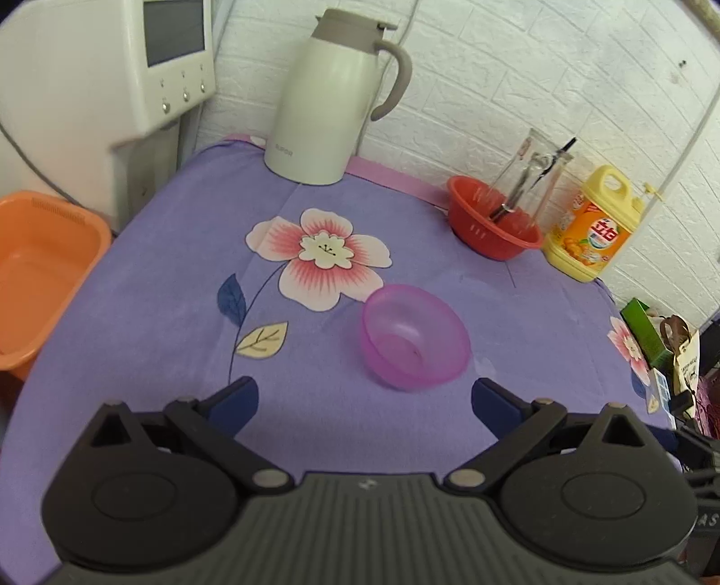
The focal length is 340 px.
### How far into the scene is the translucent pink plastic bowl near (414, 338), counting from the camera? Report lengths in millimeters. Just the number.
328

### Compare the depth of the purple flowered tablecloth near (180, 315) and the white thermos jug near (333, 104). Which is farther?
white thermos jug

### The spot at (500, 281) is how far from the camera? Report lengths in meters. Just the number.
0.468

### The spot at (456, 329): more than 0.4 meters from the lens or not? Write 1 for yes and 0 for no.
0

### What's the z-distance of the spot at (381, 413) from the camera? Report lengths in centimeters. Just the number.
25.9

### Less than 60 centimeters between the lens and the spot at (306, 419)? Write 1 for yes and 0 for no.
1

